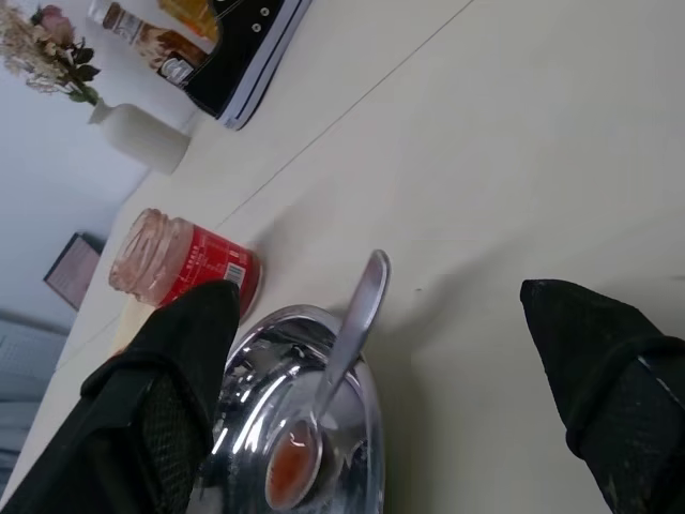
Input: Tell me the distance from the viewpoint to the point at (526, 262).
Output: About 138 millimetres
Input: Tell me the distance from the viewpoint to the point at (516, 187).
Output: About 154 millimetres
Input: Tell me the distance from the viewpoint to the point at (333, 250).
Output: About 233 millimetres
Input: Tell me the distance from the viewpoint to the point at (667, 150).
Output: About 121 millimetres
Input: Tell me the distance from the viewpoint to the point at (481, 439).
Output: About 122 millimetres
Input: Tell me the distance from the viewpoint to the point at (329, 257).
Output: About 234 millimetres
